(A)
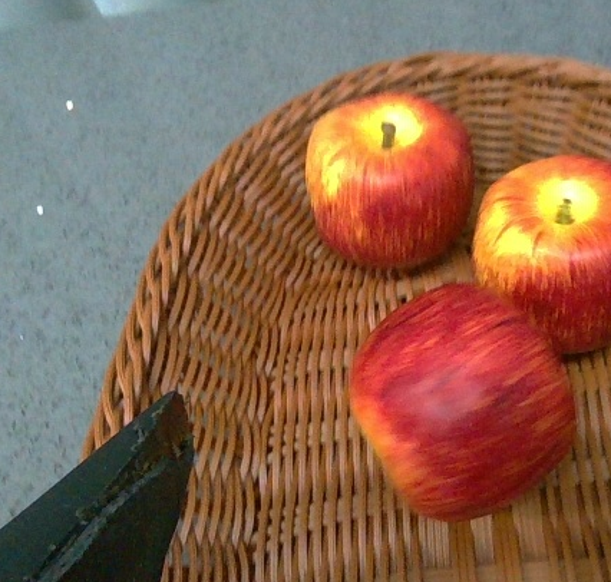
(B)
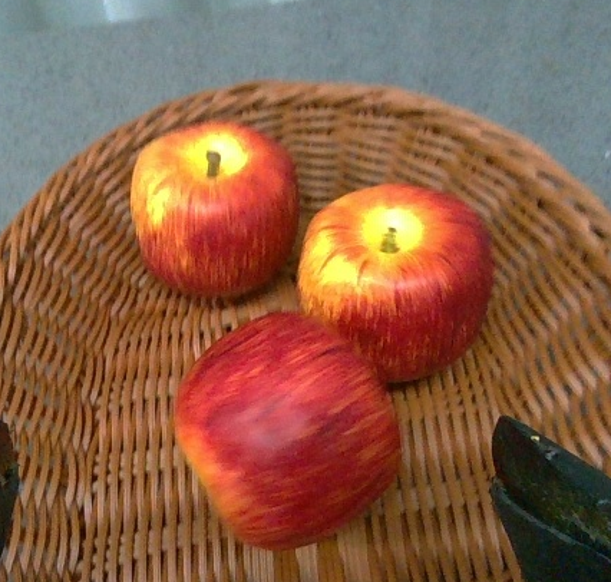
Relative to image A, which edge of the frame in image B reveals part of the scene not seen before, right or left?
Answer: right
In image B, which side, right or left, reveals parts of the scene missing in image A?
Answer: right
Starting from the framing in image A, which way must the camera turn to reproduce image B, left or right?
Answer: right
